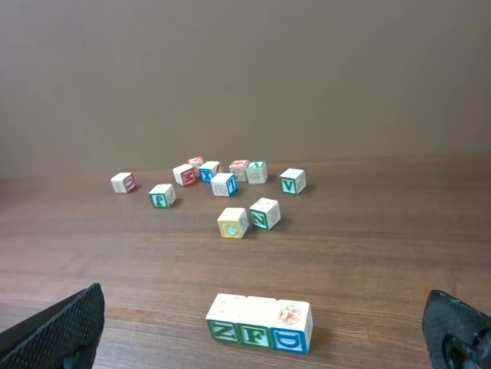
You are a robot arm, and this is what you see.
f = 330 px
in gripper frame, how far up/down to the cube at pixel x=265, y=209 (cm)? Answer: down: 14.5
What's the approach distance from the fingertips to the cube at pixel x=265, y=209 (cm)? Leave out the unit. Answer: 32.0
